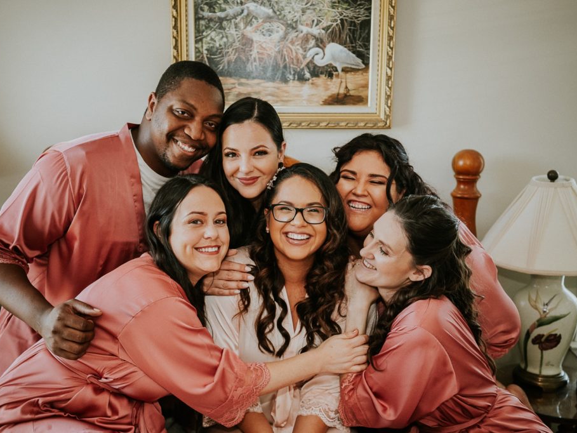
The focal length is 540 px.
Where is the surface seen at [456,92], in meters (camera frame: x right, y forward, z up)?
(0.93, 3.04, 0.69)

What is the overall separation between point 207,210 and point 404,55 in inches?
66.3

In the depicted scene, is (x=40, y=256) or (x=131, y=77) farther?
(x=131, y=77)

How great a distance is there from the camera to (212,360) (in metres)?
1.70

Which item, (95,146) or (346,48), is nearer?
(95,146)

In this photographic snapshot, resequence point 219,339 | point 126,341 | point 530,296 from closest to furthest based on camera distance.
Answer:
point 126,341 < point 219,339 < point 530,296

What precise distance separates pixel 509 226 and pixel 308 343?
4.03 feet

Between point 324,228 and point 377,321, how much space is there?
1.34 feet

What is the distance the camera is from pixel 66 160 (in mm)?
1974

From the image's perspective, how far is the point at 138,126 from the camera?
7.36 feet

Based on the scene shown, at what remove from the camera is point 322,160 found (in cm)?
313

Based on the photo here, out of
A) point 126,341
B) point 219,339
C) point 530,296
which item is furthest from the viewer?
point 530,296

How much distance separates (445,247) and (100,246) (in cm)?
127

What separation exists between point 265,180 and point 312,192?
0.23m

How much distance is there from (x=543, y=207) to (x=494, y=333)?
701 mm

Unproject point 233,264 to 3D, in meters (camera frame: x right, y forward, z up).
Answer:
(-0.21, 2.10, -0.18)

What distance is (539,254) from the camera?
8.32ft

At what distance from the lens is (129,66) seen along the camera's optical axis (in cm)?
301

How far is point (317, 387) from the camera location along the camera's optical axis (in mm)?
1973

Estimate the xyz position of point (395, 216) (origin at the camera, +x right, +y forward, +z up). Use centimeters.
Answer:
(38, 196, 0)

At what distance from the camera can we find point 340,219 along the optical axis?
83.9 inches

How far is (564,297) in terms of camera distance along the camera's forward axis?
103 inches

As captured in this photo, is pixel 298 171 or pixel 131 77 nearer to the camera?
pixel 298 171
